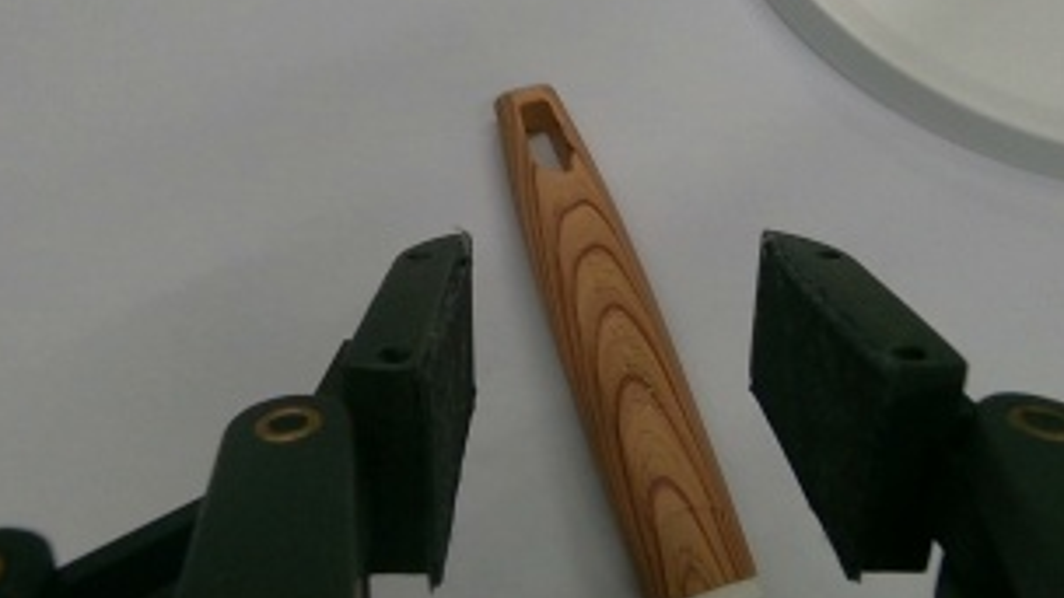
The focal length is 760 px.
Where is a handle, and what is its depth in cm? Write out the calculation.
Pixel: (617, 340)
Edge pixels: (567, 371), (666, 336)
Span in pixels = √((666 − 567)² + (371 − 336)²) = 105 px
Actual span ≈ 2.1 cm
Depth = focal length × actual span / span in pixels = 760 × 2.1 / 105 = 15.2 cm
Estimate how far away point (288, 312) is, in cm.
16.6
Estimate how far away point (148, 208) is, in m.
0.176
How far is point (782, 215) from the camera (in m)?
0.182
